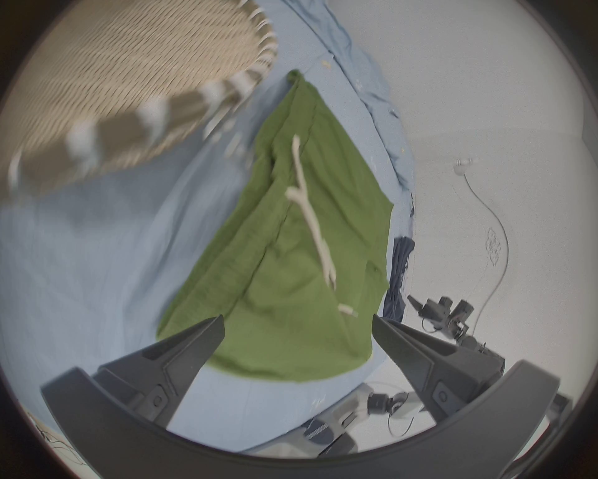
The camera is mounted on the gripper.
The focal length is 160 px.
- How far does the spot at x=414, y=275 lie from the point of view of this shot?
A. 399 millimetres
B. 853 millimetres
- B. 853 millimetres
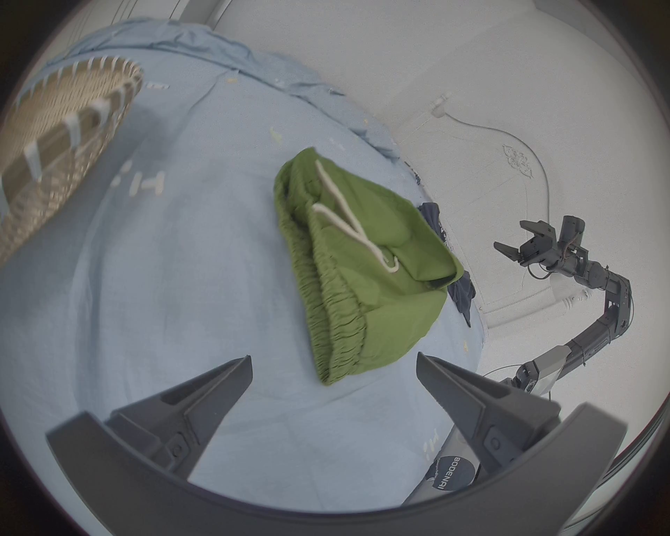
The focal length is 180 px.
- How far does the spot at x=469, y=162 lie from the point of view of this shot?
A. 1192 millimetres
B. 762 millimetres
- B. 762 millimetres
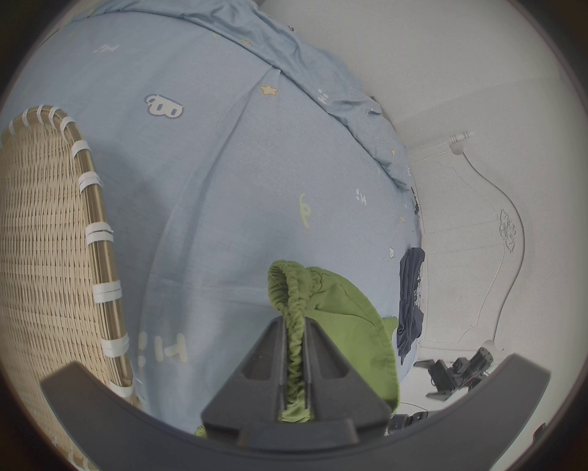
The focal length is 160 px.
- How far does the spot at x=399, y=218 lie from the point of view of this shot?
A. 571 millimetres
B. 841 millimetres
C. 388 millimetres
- A. 571 millimetres
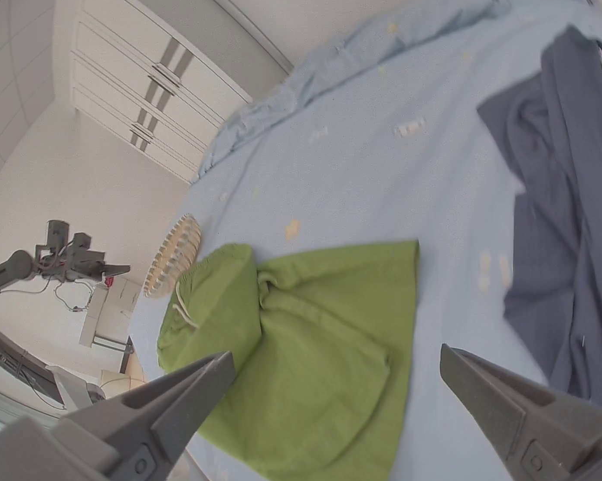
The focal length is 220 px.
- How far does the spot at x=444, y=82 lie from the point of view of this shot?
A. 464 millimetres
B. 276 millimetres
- B. 276 millimetres
